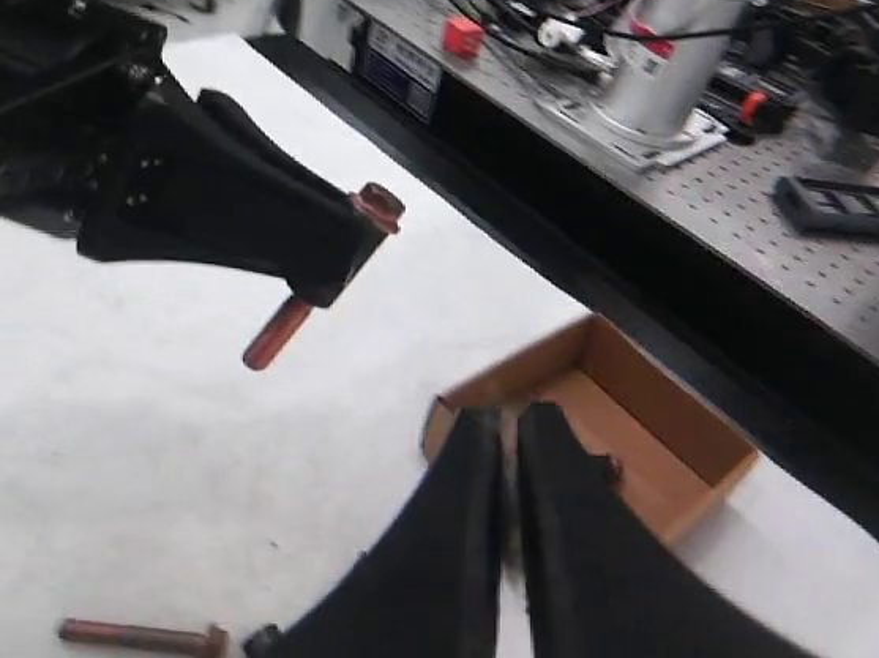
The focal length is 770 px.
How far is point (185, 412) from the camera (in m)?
0.465
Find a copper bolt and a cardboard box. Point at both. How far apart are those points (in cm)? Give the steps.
Copper bolt: at (86, 633), depth ≈ 35.4 cm
Cardboard box: at (628, 412), depth ≈ 55.5 cm
Difference across the image ≈ 28.3 cm
Depth difference = 55.5 - 35.4 = 20.1 cm
Straight-line distance = √(difference across the image² + depth difference²) = √(28.3² + 20.1²) = 34.7 cm
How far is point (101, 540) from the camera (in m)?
0.393
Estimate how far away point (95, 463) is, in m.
0.425
